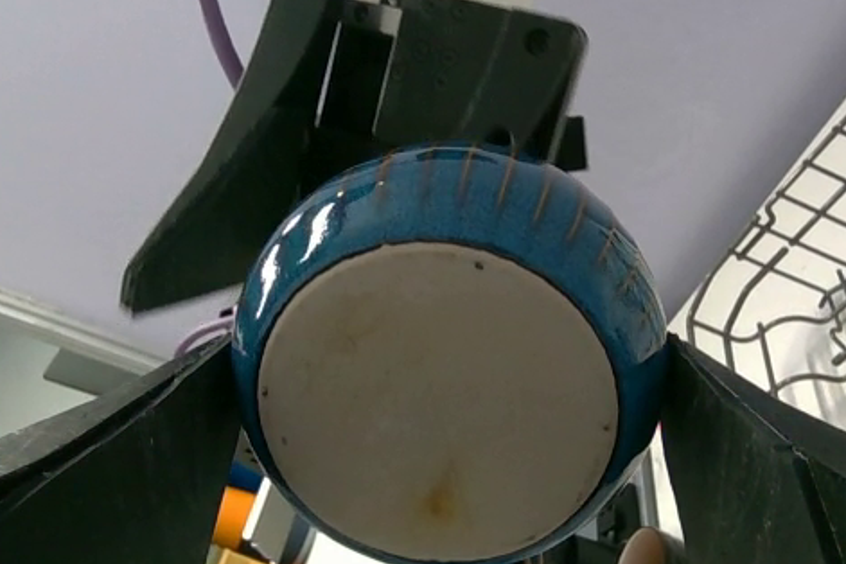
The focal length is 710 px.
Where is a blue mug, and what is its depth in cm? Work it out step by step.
Position in the image: (451, 320)
Endpoints: (234, 358), (663, 358)
Size in pixels = 663 - 234 = 429 px
Actual size: about 7.3 cm
Distance = focal length * actual size / size in pixels = 710 * 7.3 / 429 = 12.1 cm
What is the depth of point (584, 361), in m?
0.11
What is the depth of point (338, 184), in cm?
12.1
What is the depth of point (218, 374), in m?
0.13
